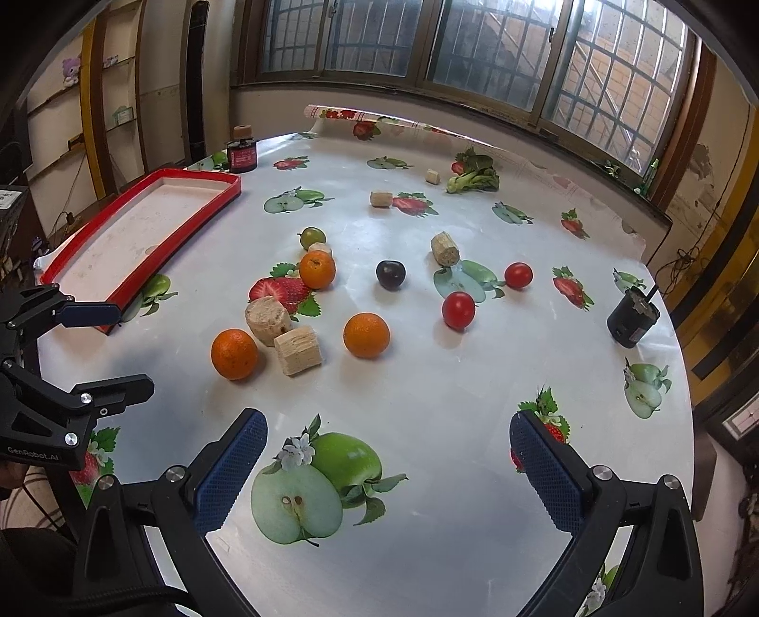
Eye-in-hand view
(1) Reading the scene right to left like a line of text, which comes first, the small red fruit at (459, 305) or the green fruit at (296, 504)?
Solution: the small red fruit
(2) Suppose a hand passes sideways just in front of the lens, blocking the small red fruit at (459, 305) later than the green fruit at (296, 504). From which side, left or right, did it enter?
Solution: left
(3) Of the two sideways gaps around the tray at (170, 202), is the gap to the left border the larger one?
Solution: no
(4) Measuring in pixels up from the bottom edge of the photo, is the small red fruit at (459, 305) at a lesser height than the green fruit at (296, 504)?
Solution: no
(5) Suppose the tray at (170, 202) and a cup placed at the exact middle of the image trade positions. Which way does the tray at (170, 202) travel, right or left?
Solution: right
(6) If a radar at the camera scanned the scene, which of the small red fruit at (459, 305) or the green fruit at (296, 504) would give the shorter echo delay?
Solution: the green fruit
